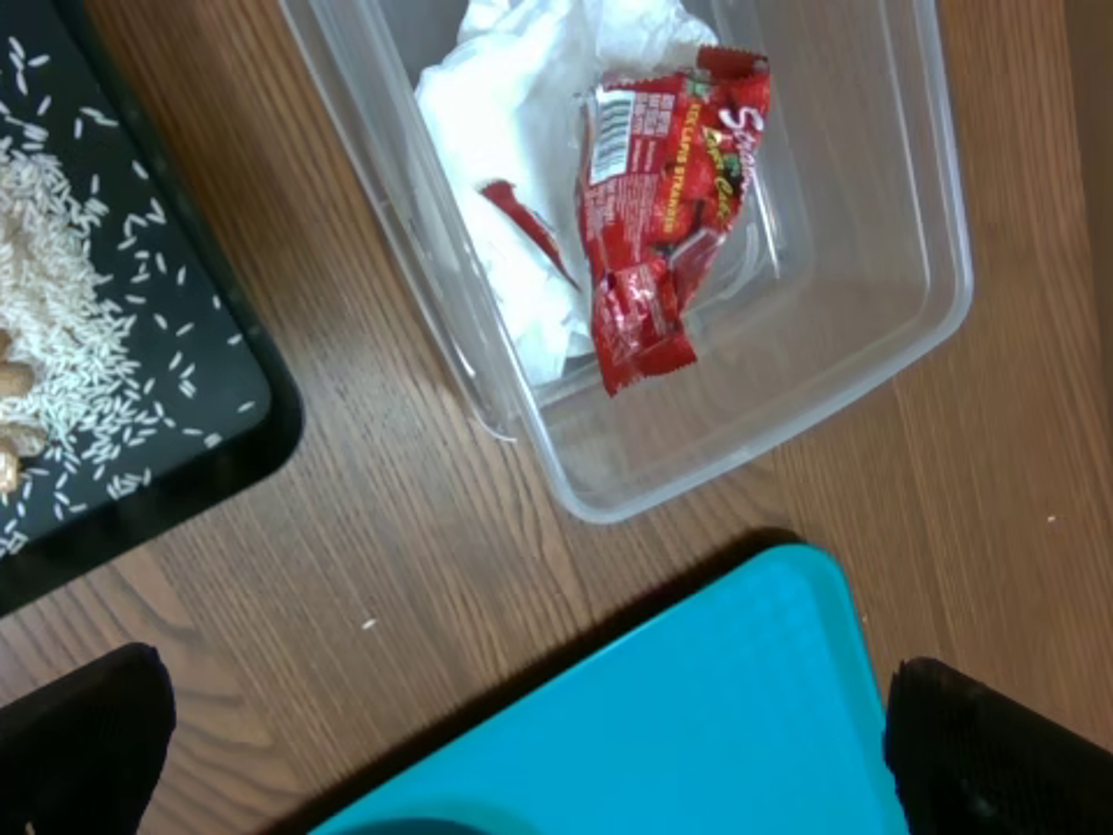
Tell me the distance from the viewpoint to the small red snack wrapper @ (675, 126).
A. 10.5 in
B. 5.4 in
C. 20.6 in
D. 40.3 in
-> A.
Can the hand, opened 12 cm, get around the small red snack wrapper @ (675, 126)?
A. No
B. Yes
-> B.
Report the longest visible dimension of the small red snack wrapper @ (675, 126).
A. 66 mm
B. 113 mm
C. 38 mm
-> B.
